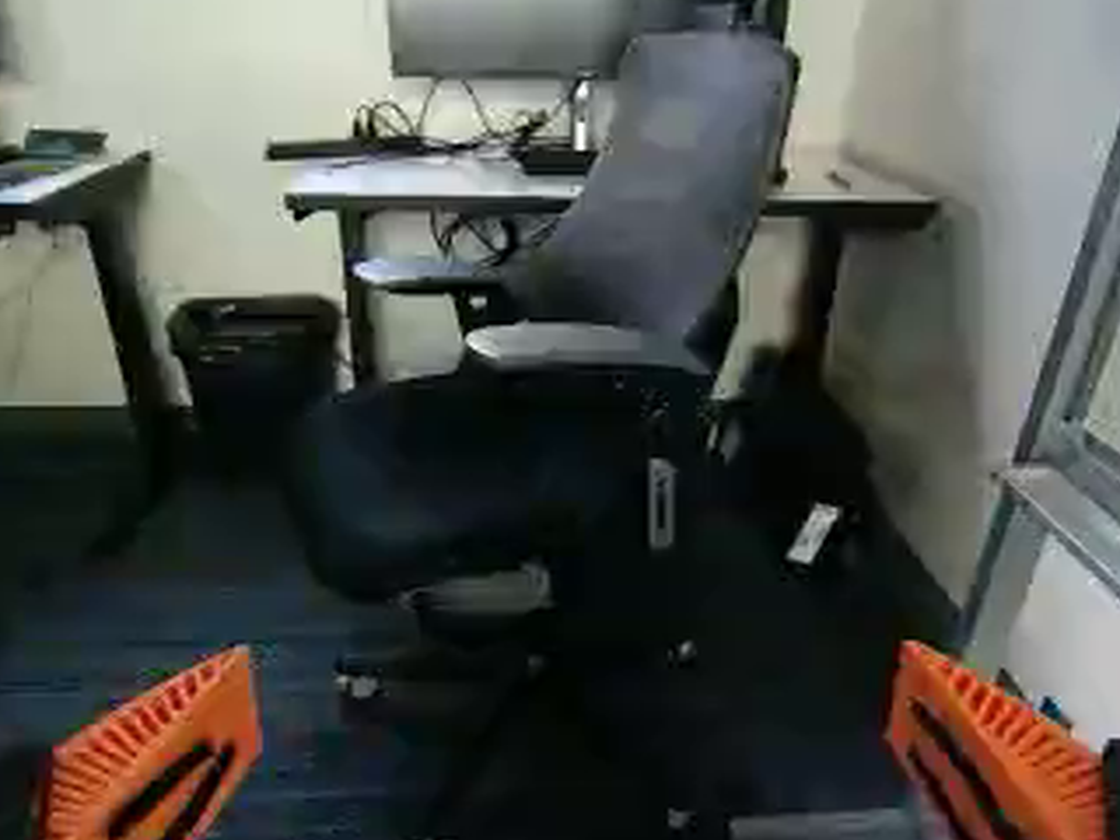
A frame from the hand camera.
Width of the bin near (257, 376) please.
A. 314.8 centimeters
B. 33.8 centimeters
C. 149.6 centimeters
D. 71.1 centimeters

B

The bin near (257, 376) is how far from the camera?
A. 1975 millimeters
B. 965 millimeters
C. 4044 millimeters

A

